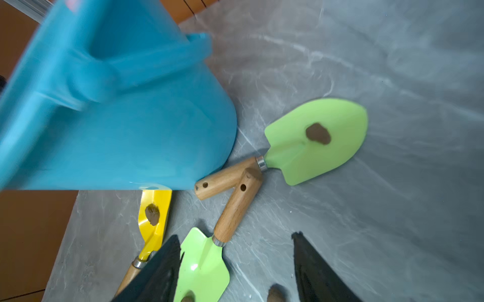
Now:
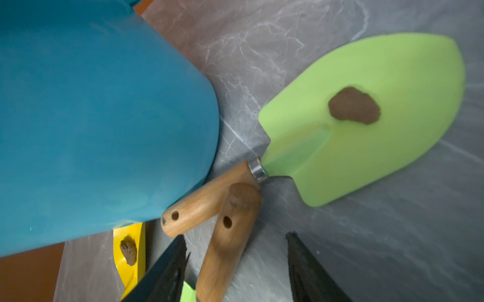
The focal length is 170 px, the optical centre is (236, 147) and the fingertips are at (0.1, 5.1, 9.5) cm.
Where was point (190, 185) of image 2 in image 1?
[211, 169]
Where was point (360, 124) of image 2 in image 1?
[321, 144]
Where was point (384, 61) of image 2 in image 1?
[336, 112]
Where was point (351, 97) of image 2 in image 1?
[317, 128]
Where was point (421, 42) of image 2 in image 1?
[353, 107]
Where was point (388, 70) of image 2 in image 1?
[337, 117]
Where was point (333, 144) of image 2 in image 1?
[306, 152]
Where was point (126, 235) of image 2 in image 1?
[151, 203]
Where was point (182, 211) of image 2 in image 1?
[210, 182]
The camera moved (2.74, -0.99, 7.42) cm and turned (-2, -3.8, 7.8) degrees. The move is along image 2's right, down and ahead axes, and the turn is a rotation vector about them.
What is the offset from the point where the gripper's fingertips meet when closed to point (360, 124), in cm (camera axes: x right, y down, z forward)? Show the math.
Same point in image 1: (321, 144)
Lens distortion: small
Corrected for the turn = (321, 144) rotated by (2, 3.8, -7.8) degrees = (334, 125)
Disparity in x = 334 - 360 = -26 px
Pixels from centre = 334 - 236 = 98 px
Depth = (focal length * move right - pixels from centre * move ahead) / disparity = (170 * 2.74 - 98 * 7.42) / (-26) = (465.8 - 727.16) / (-26) = -261.36 / (-26) = 10.1 cm
Right of the camera = (x - centre x) * depth / focal length = (360 - 236) * 10.1 / 170 = 7.4 cm
Down from the camera = (y - centre y) * depth / focal length = (124 - 147) * 10.1 / 170 = -1.4 cm
From the fingertips = (right, down, depth) - fingertips = (7.4, -1.4, 10.1) - (0.1, 5.1, 9.5) = (7.3, -6.5, 0.6) cm
Is that point where the fingertips would close? no
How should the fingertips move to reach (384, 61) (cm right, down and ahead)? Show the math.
Same point in image 1: (336, 112)
Lens distortion: small
Corrected for the turn = (336, 112) rotated by (2, 3.8, -7.8) degrees = (346, 89)
Disparity in x = 346 - 384 = -38 px
Pixels from centre = 346 - 236 = 110 px
Depth = (focal length * move right - pixels from centre * move ahead) / disparity = (170 * 2.74 - 110 * 7.42) / (-38) = (465.8 - 816.2) / (-38) = -350.4 / (-38) = 9.2 cm
Right of the camera ~ 8.1 cm
Down from the camera ~ -4.4 cm
From the fingertips = (right, down, depth) - fingertips = (8.1, -4.4, 9.2) - (0.1, 5.1, 9.5) = (8.0, -9.5, -0.3) cm
Is that point where the fingertips would close? no
